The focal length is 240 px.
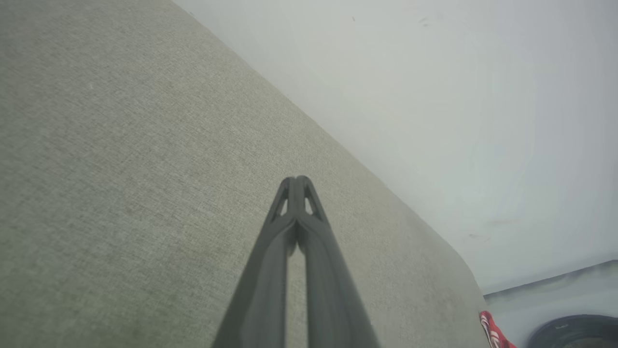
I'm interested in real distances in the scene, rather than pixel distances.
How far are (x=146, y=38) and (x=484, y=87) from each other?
67.0cm

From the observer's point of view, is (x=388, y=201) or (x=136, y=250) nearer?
(x=136, y=250)

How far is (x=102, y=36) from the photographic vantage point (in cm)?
21.9

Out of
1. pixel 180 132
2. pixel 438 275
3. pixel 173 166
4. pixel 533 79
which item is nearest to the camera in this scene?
pixel 173 166

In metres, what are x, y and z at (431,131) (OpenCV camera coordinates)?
(0.332, -0.092, 0.633)

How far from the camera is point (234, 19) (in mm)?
527

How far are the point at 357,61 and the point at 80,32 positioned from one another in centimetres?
48.7

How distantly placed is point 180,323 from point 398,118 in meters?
0.61

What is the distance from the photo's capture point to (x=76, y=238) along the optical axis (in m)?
0.13

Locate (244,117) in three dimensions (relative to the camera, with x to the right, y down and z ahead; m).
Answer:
(-0.079, -0.060, 0.296)

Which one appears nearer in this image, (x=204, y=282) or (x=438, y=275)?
(x=204, y=282)

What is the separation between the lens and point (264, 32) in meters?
0.54

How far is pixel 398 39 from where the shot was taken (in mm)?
514

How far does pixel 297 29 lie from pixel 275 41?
5.6 centimetres

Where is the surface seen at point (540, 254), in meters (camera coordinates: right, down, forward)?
(0.911, 0.350, 0.883)

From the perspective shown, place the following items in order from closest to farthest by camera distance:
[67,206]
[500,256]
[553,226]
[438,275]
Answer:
[67,206]
[438,275]
[553,226]
[500,256]

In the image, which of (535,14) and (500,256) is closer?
(535,14)

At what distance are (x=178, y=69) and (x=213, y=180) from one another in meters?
0.15

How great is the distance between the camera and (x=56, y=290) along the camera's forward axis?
11.4 cm

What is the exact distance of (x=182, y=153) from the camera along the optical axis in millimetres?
206

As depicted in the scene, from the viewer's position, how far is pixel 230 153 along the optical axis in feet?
0.80

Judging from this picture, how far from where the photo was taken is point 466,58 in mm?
520

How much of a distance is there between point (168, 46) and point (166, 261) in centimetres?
25.2
